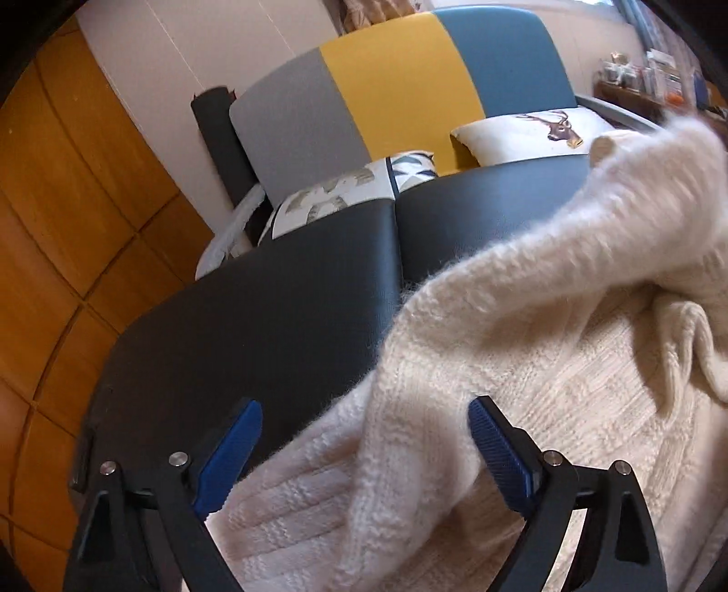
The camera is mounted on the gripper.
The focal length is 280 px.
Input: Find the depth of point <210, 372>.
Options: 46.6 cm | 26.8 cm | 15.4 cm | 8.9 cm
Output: 26.8 cm
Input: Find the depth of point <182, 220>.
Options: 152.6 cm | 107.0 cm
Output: 107.0 cm
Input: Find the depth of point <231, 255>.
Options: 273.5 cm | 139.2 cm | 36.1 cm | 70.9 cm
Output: 70.9 cm
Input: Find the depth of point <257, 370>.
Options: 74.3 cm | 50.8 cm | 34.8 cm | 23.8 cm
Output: 23.8 cm
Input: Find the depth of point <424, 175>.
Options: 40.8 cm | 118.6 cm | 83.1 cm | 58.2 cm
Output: 58.2 cm
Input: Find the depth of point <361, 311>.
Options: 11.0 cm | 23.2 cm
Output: 23.2 cm
